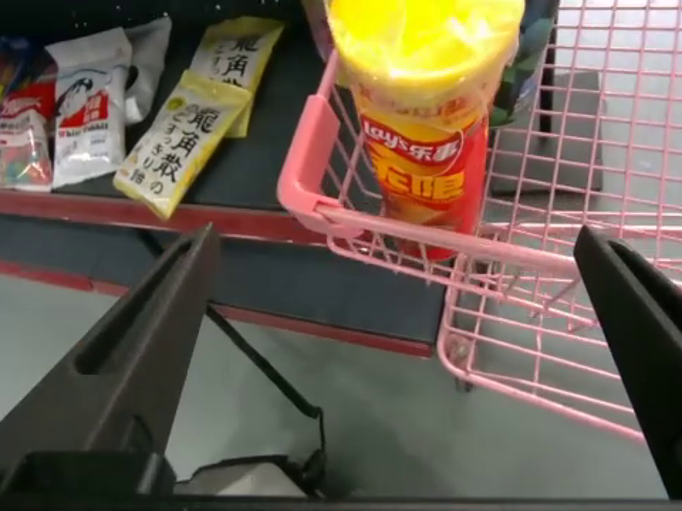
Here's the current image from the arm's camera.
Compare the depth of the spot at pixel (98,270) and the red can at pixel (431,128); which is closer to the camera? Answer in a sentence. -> Comparing the spot at pixel (98,270) and the red can at pixel (431,128), the smaller distance from the camera belongs to the red can at pixel (431,128).
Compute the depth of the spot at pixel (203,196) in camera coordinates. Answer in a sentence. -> The spot at pixel (203,196) lies at roughly 58.6 centimetres from the camera.
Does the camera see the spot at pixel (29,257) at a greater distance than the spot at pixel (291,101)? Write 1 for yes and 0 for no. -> 1
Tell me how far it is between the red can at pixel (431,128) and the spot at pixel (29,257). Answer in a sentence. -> As the crow flies, the red can at pixel (431,128) to the spot at pixel (29,257) is 140.7 centimetres.
